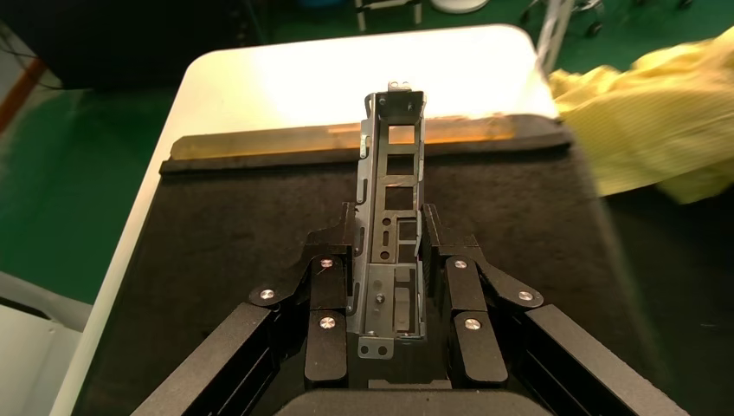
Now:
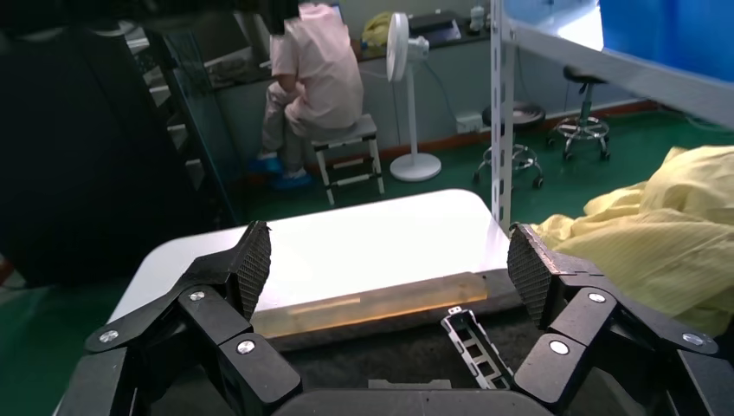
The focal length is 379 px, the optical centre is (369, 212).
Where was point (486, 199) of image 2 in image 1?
[534, 41]
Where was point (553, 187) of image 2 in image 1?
[609, 37]
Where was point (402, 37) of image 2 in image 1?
out of view
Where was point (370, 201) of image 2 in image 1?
[404, 30]
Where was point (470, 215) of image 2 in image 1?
[512, 56]
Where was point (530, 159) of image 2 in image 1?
[592, 1]
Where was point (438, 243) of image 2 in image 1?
[474, 82]
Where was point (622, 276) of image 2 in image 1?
[646, 134]
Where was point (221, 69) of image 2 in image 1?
out of view
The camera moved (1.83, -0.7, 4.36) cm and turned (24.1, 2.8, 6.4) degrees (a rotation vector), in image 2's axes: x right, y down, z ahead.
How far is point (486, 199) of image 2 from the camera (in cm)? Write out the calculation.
Match in image 1: (534, 41)
Lens distortion: small
Corrected for the turn = (534, 41) rotated by (-24.1, -2.8, -6.4) degrees = (488, 198)
Disparity in x = 488 - 486 = 2 px, too small to triangulate
Depth by eye ≈ 205.3 cm
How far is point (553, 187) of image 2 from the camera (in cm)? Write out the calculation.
Match in image 1: (609, 37)
Lens distortion: small
Corrected for the turn = (609, 37) rotated by (-24.1, -2.8, -6.4) degrees = (551, 189)
Disparity in x = 551 - 553 = -2 px, too small to triangulate
Depth by eye ≈ 205.1 cm
